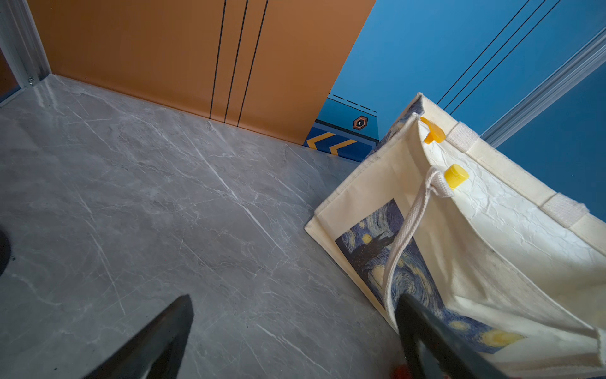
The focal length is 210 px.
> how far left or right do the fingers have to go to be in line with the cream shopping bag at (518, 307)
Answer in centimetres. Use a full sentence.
The left/right gap between the gripper fingers and the cream shopping bag at (518, 307) measures 19.4 cm to the right.
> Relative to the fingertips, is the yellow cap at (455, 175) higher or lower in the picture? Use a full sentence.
In the picture, the yellow cap at (455, 175) appears higher than the fingertips.
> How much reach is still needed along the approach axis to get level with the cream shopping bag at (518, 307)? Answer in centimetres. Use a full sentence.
The approach depth from the fingertips to the cream shopping bag at (518, 307) is about 5.8 cm.
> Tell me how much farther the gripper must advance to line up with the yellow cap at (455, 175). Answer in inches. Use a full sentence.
The remaining forward travel before the fingers are even with the yellow cap at (455, 175) is 9.0 in.
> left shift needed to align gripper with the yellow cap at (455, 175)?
no
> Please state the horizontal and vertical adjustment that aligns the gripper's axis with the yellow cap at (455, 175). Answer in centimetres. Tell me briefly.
It's 24.0 cm to the right and 4.3 cm down.
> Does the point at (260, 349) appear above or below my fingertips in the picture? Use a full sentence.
In the picture, the point at (260, 349) is below the fingertips.
